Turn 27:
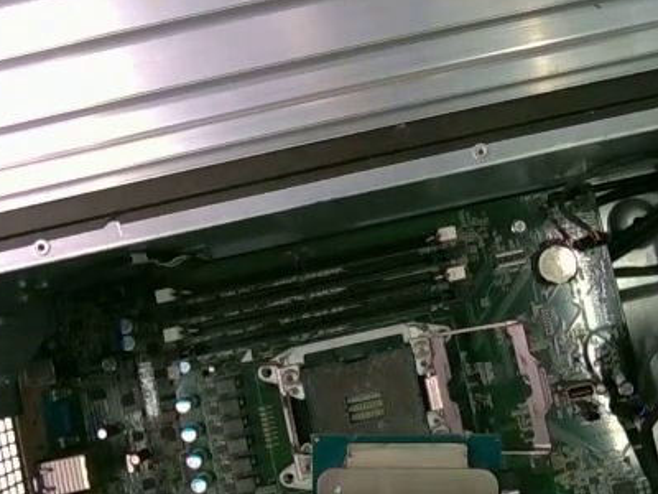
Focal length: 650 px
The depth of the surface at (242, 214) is 0.201 meters.
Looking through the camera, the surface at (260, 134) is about 0.375 meters away.
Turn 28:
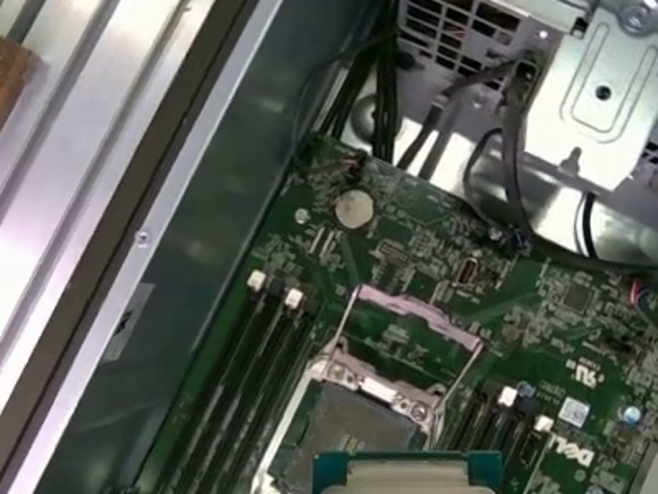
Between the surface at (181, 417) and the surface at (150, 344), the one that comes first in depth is the surface at (150, 344).
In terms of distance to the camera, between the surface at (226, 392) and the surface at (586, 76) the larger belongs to the surface at (226, 392).
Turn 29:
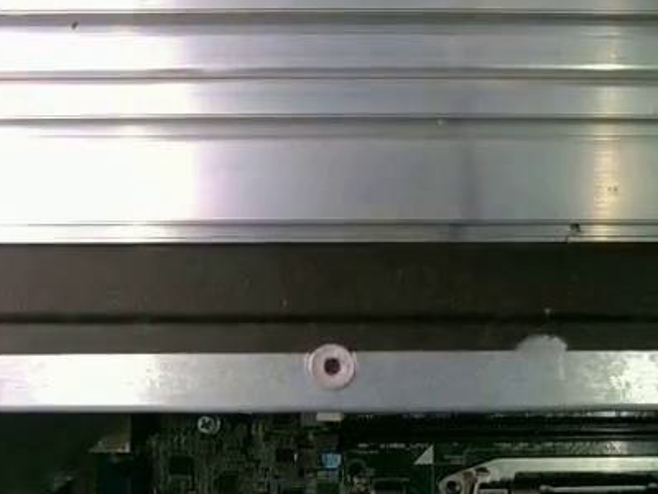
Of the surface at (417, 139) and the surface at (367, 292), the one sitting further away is the surface at (417, 139).
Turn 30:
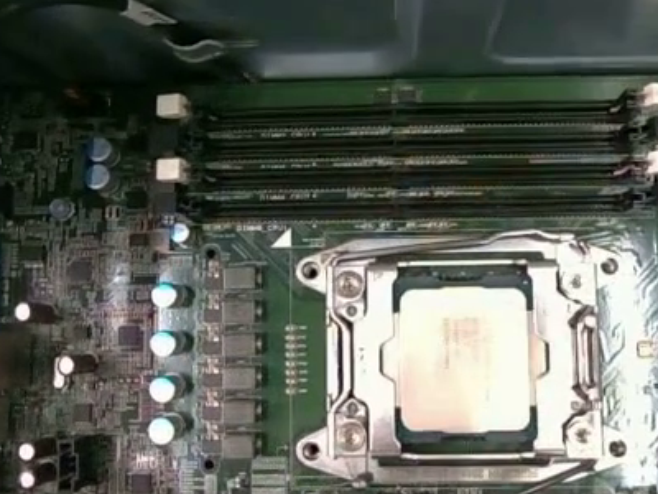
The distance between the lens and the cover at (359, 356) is 0.197 meters.
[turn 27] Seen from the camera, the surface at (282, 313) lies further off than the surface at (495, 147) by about 0.147 meters.
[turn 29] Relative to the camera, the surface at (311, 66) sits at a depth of 0.247 meters.
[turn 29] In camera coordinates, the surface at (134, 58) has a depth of 0.251 meters.
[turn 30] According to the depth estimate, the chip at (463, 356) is 0.192 meters from the camera.
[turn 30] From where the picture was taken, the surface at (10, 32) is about 0.176 meters away.
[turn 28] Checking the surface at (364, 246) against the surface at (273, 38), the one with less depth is the surface at (273, 38).
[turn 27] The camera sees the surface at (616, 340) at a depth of 0.331 meters.
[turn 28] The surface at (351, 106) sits 0.362 meters from the camera.
